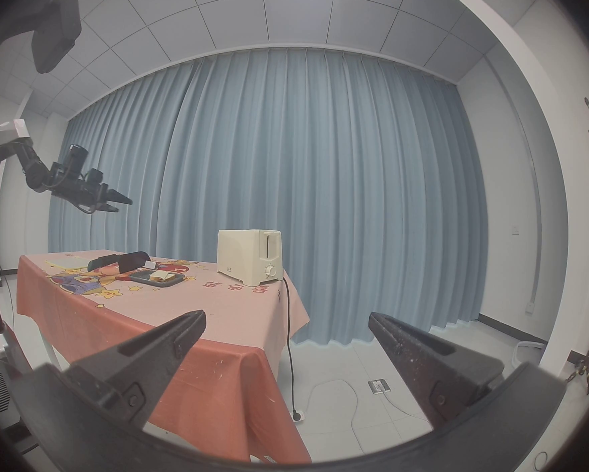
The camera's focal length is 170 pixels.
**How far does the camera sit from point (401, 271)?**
It's about 1.295 metres away.

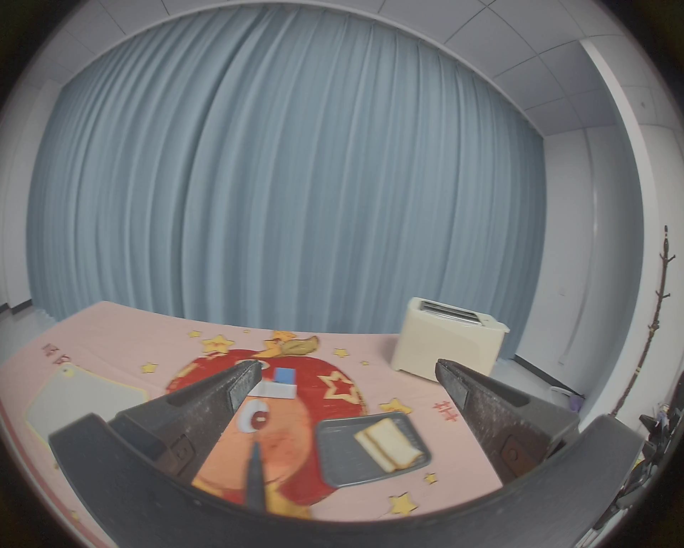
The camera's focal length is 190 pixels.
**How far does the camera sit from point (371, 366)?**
It's about 0.412 metres away.

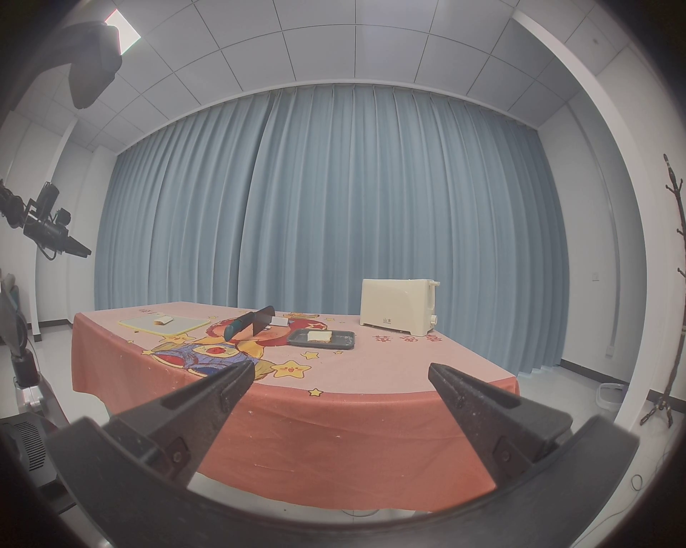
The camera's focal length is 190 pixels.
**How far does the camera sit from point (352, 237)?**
It's about 1.298 metres away.

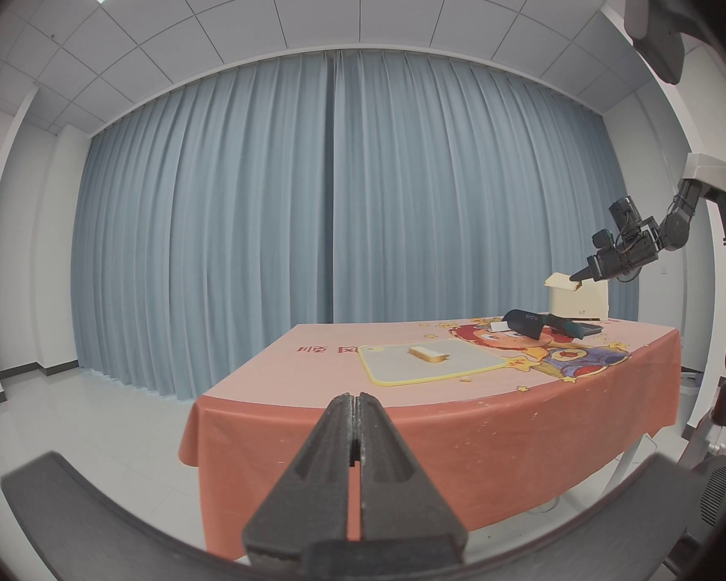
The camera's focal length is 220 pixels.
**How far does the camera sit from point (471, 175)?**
It's about 1.320 metres away.

